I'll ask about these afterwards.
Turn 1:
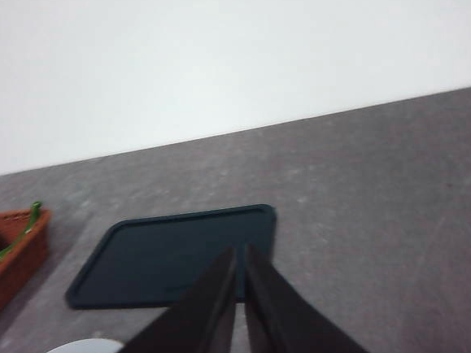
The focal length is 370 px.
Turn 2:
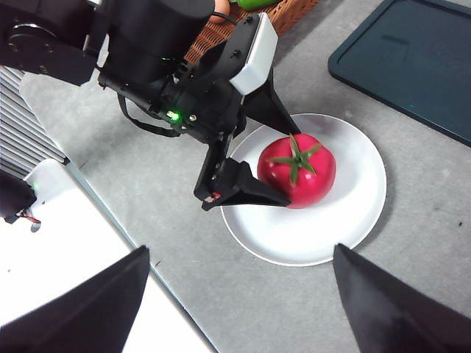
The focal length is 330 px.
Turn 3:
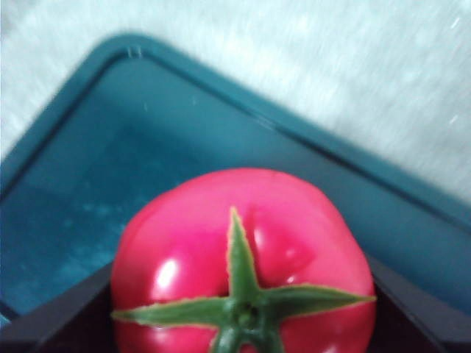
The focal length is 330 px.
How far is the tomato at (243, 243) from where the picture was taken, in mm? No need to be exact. Around 85 mm
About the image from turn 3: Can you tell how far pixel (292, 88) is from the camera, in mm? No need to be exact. Around 176 mm
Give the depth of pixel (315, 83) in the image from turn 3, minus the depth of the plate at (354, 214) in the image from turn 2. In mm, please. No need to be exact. -176 mm
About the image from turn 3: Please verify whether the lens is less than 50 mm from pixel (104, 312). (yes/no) No
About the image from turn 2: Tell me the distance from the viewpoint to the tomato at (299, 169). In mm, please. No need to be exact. Around 328 mm
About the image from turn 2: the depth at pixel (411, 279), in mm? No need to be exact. Around 313 mm
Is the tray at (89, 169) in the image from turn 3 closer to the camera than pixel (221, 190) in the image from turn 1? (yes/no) Yes
